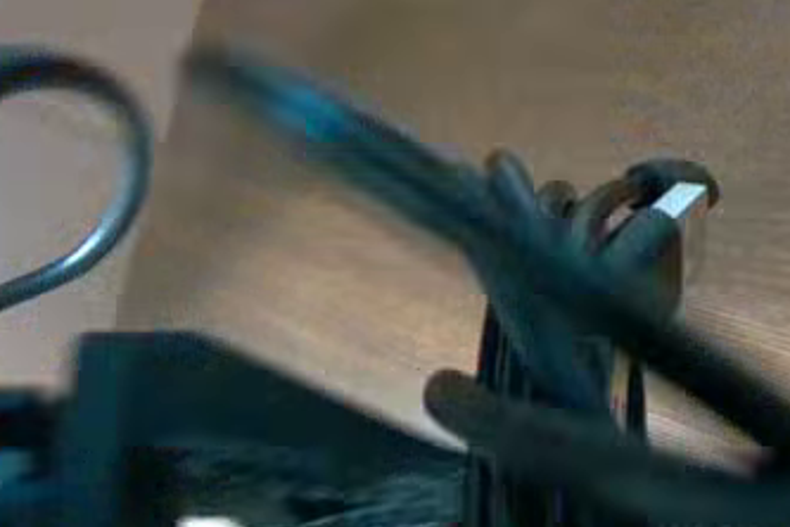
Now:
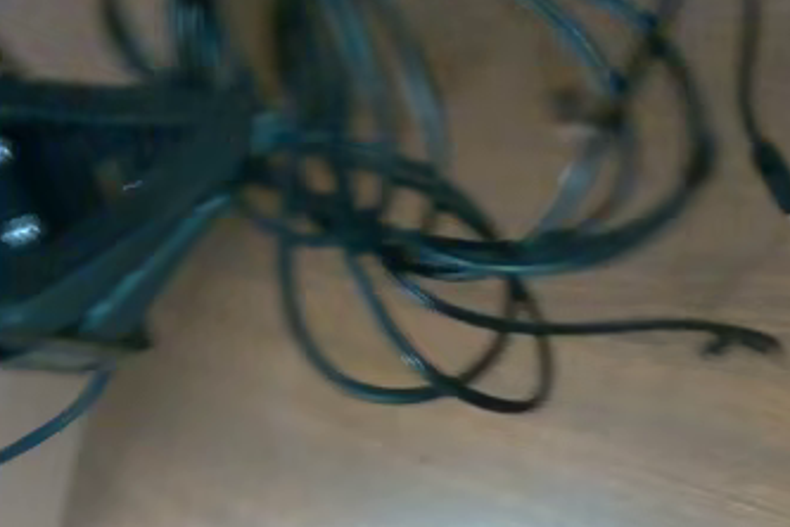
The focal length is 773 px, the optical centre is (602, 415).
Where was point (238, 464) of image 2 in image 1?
hidden
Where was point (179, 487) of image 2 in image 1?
hidden
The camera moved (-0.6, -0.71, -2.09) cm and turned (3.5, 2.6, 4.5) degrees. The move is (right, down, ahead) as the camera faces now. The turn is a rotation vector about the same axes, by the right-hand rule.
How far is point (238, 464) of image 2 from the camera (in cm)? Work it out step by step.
In image 1: hidden, so can't triangulate
Depth by eye ≈ 60.4 cm
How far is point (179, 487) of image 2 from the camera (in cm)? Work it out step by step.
In image 1: hidden, so can't triangulate
Depth by eye ≈ 65.6 cm
